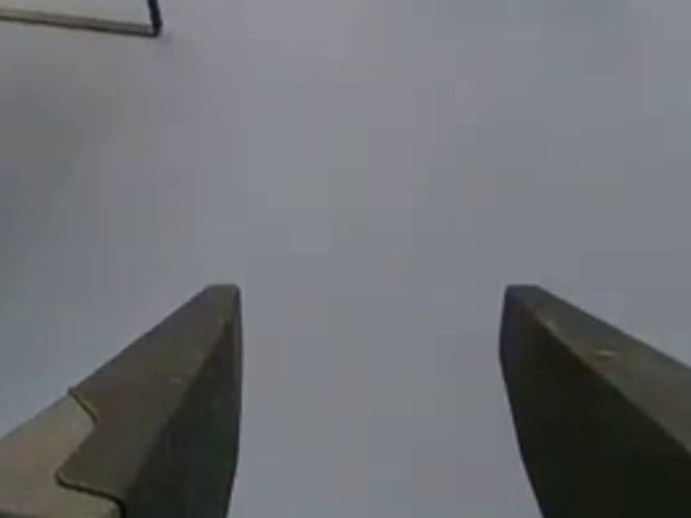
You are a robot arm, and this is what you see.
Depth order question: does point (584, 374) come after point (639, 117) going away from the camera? no
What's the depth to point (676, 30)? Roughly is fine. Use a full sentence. In camera coordinates, point (676, 30) has a depth of 0.54 metres.
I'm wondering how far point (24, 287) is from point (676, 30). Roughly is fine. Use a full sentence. The distance of point (676, 30) from point (24, 287) is about 0.42 metres.
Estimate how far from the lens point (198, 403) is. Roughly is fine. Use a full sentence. The camera sees point (198, 403) at a depth of 0.08 metres.
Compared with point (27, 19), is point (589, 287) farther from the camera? no
